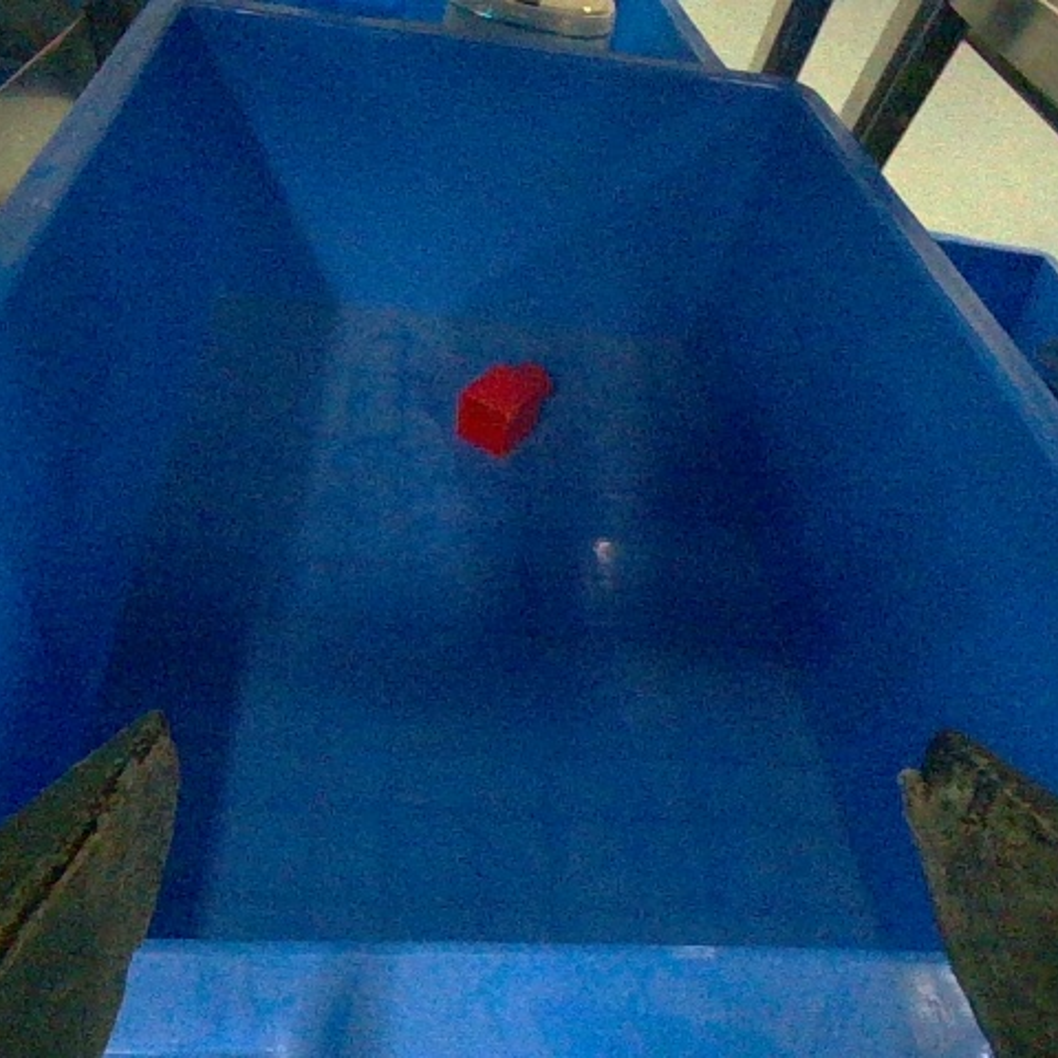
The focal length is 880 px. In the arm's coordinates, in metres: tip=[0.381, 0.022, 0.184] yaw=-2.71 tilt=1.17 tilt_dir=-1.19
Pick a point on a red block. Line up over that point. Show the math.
Red block: at (505, 406)
Going straight down, the gripper lands at: (400, 1039)
Gap right in the picture ≈ 0.039 m
Gap up in the picture ≈ 0.306 m
Picture right, in the arm's axes = (cos(yaw), sin(yaw)) = (cos(-2.71), sin(-2.71)) = (-0.908, -0.418)
Picture up, in the arm's axes = (-sin(yaw), cos(yaw)) = (0.418, -0.908)
Move = gap right × picture right + gap up × picture up = 0.039 × (-0.908, -0.418) + 0.306 × (0.418, -0.908) = (0.092, -0.294) m
New position = tip + move = (0.381, 0.022) + (0.092, -0.294) = (0.473, -0.272) m
Length of the move = √(0.092² + (-0.294)²) = 0.308 m
Lined up to begin with (within 0.02 m)? 0.308 ≥ 0.02, so no
